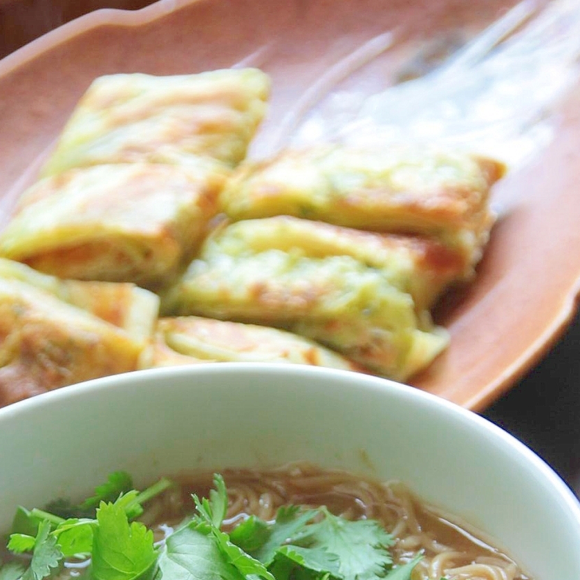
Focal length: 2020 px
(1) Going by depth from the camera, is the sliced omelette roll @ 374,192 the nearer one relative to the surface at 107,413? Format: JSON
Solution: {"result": false}
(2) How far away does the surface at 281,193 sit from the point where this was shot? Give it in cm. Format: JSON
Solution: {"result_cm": 49.3}
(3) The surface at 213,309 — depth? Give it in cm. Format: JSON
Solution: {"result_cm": 47.5}
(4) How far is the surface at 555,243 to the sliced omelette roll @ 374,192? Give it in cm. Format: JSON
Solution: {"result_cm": 4.7}
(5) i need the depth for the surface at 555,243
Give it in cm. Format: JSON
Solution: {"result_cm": 46.1}
